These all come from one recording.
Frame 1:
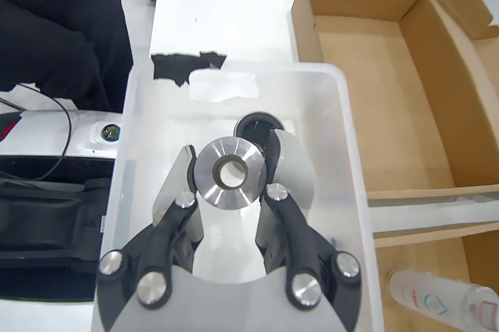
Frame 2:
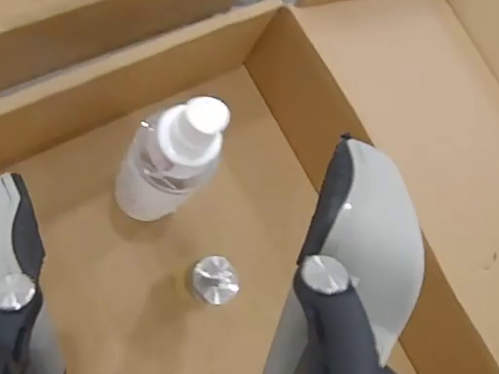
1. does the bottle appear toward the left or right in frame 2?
left
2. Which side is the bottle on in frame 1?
right
